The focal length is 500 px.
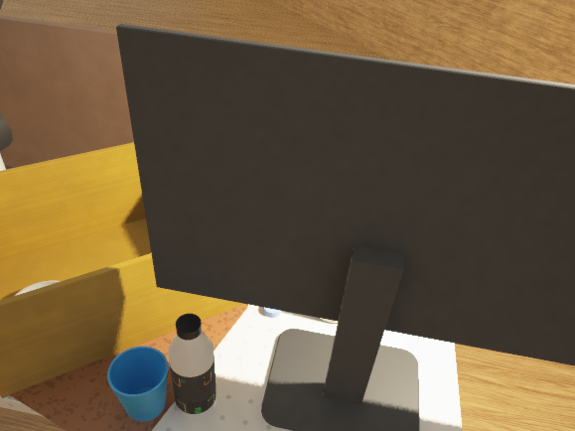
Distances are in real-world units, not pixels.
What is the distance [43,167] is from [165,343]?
35.7 cm

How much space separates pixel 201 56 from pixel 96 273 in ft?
1.091

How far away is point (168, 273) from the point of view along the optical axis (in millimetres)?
633

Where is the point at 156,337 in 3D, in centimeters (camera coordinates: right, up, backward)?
(-20.5, -19.0, -76.3)

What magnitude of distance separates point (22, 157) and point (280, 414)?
1240 mm

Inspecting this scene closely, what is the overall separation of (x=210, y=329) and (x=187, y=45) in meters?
0.476

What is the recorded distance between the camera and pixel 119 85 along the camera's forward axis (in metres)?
1.301

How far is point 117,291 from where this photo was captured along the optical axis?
0.668 metres

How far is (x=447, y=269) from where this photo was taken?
544mm

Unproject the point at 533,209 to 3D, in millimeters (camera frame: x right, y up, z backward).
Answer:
(237, 6, -479)

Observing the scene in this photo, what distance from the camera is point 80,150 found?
1451 mm

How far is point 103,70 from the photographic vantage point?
128.2 centimetres

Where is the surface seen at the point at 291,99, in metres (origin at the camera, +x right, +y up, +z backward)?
(0.003, 0.105, -0.458)

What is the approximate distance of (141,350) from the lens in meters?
0.654

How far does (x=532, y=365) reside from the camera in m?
1.514

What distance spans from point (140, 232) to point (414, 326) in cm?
57.0

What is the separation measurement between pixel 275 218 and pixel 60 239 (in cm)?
55.3

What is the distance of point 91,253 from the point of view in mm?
900
